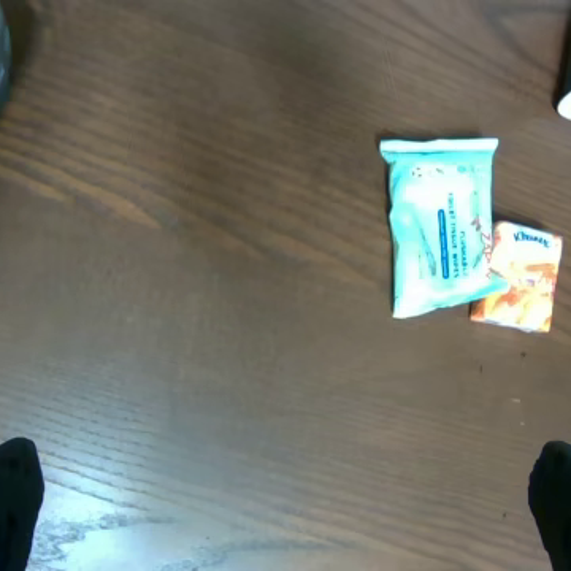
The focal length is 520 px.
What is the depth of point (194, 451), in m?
0.343
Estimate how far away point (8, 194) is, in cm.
32.8
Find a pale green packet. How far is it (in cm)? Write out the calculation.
Position in the image: (440, 168)
Opposite edges: (438, 139), (450, 305)
Size in the image = √((450 − 438)² + (305 − 139)²) = 166 px
Physical size ≈ 12.3 cm
Depth = focal length × physical size ÷ size in the image = 520 × 12.3 ÷ 166 = 38.5 cm
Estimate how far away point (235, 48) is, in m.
0.369
